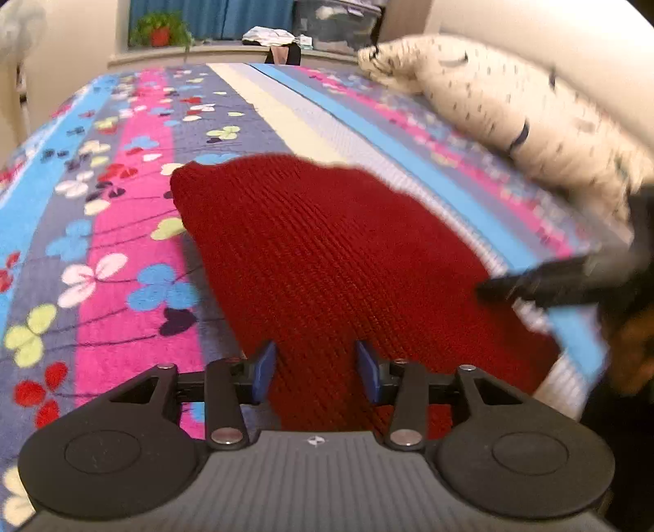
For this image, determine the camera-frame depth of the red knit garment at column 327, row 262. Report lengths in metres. approx. 0.179 m
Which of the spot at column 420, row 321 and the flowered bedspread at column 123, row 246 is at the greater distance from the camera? the flowered bedspread at column 123, row 246
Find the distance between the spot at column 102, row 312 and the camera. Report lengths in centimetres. approx. 22.2 cm
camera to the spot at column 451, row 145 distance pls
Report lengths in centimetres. approx. 82.9 cm
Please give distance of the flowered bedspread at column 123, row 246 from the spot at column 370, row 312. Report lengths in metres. approx. 0.273 m
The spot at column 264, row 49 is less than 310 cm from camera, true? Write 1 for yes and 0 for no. 1
